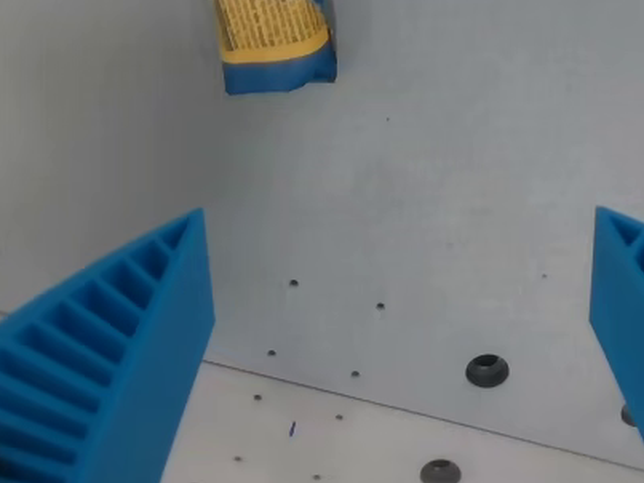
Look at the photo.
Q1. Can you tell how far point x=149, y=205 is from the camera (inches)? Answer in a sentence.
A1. Its depth is about 14.6 inches.

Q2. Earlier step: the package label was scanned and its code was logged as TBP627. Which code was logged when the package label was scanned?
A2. TBP627

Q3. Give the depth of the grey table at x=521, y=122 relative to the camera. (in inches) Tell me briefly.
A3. 13.4 inches or so.

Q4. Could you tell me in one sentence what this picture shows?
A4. Two blue ribbed gripper fingers reach over a pale grey surface dotted with holes, with a blue and yellow packaged item near the top edge.

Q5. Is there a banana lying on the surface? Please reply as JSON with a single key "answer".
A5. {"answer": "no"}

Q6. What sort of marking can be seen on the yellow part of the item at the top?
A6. It has rows of small, dark print-like marks that are too blurry to read.

